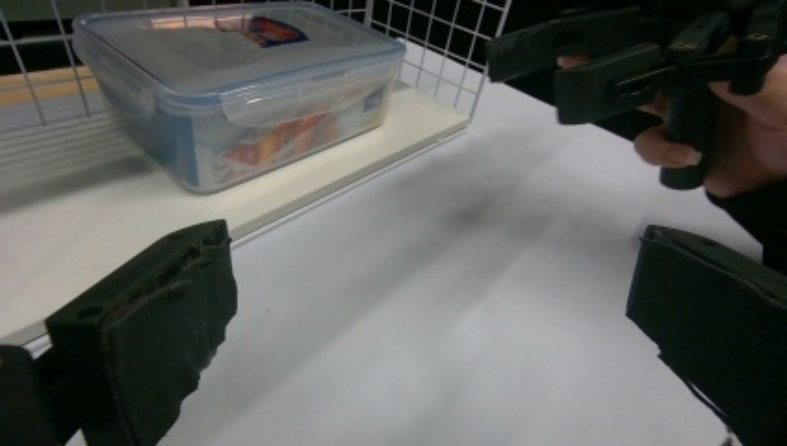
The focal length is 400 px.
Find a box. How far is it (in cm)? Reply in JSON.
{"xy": [232, 88], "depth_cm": 21.3}
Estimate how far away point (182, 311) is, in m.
0.07
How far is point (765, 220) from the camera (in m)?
0.25
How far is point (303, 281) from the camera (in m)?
0.23
